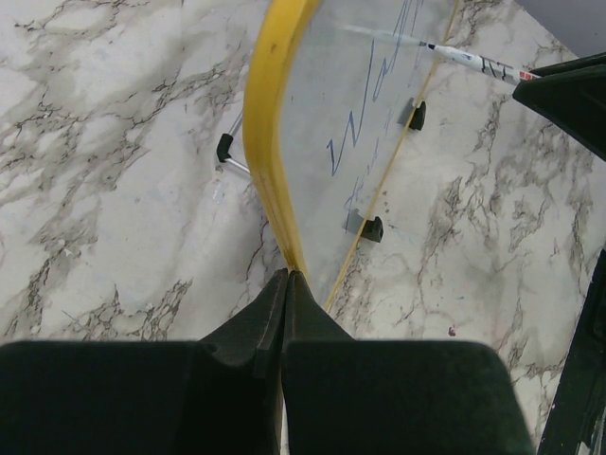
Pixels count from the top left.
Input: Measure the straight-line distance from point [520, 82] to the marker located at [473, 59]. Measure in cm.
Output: Around 3.5 centimetres.
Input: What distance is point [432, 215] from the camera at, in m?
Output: Around 0.393 metres.
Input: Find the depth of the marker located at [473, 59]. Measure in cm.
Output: Around 25.8 centimetres.
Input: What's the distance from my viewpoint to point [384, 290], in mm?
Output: Around 359 millimetres.
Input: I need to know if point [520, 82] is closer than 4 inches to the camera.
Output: Nope.
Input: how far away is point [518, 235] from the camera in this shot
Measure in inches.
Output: Around 16.6 inches.
